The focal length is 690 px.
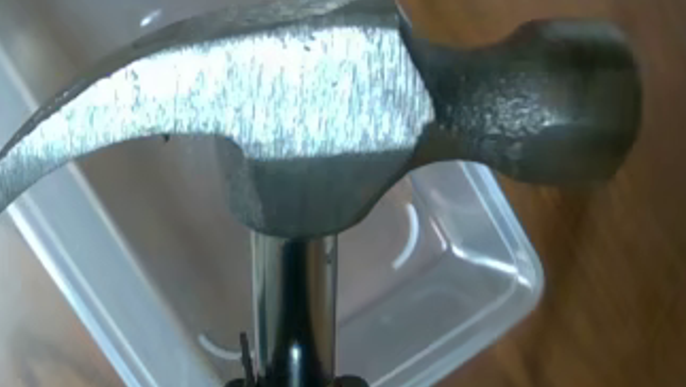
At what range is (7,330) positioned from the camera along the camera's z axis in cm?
37.7

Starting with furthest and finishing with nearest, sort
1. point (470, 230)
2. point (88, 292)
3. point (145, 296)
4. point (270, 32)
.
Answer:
1. point (470, 230)
2. point (145, 296)
3. point (88, 292)
4. point (270, 32)

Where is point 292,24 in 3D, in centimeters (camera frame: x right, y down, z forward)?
(-0.5, -1.8, 7.1)

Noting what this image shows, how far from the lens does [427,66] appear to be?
73 millimetres

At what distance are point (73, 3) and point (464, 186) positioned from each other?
247mm

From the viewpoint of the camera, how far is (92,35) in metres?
0.37

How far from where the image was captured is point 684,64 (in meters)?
0.44

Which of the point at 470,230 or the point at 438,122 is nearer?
the point at 438,122

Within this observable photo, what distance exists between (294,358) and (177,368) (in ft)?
1.09

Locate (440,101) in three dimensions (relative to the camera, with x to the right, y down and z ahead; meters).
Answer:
(0.010, -0.010, 0.074)

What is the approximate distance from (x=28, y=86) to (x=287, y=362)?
33.7 centimetres

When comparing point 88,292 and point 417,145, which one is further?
point 88,292

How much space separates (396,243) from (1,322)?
231 millimetres

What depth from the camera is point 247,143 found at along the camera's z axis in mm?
75

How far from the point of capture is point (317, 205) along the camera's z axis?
78 millimetres

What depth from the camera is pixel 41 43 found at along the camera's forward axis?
1.207 ft

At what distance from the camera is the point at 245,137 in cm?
7.5

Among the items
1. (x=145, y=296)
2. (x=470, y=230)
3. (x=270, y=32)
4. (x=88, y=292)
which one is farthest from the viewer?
(x=470, y=230)

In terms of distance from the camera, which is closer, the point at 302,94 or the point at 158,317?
the point at 302,94

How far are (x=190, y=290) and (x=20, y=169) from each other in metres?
0.32

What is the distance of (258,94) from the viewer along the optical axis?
2.87 inches

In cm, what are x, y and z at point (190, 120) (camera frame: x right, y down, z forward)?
(-1.7, -0.8, 7.4)

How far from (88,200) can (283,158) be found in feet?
1.09
